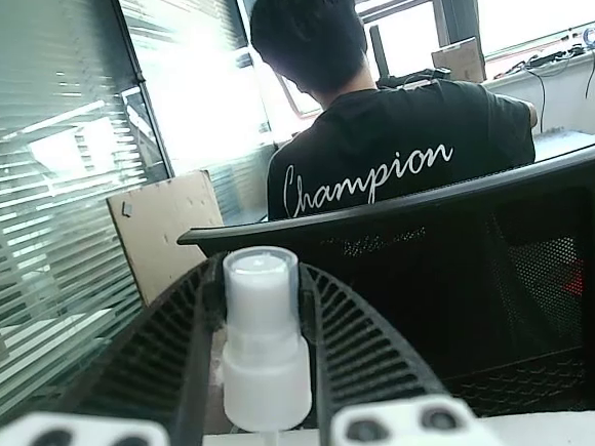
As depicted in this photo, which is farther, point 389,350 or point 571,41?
point 571,41

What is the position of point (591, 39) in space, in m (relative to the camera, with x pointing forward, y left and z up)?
(2.097, -1.327, 0.829)

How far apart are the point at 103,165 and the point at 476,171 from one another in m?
1.05

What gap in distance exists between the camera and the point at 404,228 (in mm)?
517

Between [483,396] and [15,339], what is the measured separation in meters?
0.91

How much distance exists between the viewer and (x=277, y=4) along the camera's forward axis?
2.392 ft

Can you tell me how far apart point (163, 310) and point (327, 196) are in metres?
0.62

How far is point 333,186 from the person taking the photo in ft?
2.36

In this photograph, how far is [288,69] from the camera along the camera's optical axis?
30.47 inches

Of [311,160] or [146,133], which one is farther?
[146,133]

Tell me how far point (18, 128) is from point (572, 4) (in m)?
2.29

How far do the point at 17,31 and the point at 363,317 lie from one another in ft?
4.65

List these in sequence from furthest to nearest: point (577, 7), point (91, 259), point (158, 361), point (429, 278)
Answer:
point (577, 7) > point (91, 259) > point (429, 278) > point (158, 361)

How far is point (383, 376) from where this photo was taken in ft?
0.30

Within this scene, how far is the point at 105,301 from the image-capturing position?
1190mm

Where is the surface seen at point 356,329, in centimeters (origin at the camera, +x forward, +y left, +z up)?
(10.9, -1.4, -2.5)

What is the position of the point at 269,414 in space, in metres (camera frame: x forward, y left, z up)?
(0.137, 0.008, -0.057)

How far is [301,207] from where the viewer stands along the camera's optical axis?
746 millimetres

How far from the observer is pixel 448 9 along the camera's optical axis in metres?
2.35

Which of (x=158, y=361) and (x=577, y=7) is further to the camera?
(x=577, y=7)

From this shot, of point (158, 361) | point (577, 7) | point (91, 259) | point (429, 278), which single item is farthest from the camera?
point (577, 7)

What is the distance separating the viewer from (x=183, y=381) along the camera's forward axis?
0.10 meters

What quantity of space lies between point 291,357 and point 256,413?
0.02 m
